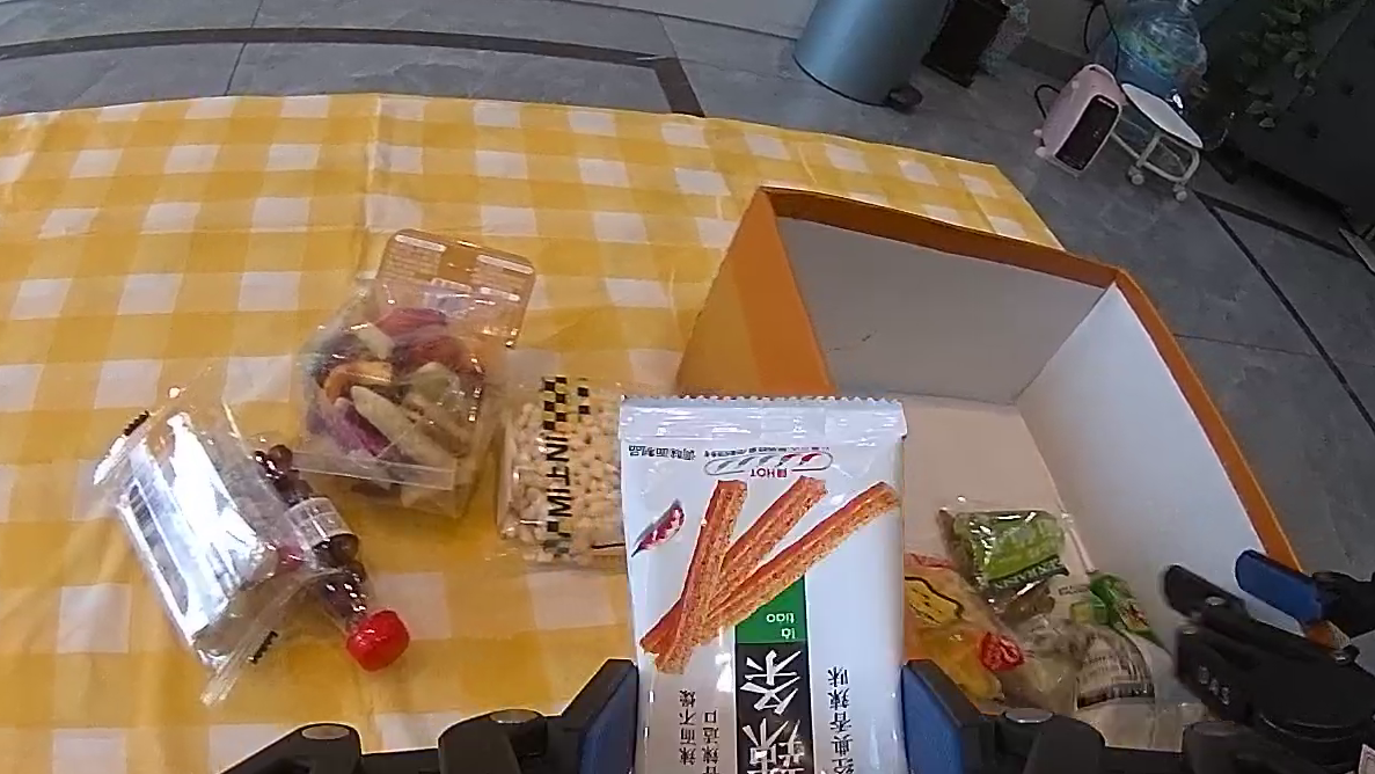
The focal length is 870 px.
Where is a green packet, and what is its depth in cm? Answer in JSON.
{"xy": [1003, 550], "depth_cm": 38.7}
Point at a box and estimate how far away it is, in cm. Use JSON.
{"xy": [1036, 373], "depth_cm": 47.9}
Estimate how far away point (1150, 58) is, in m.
2.017
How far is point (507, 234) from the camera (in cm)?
43.0
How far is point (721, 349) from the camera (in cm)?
35.5
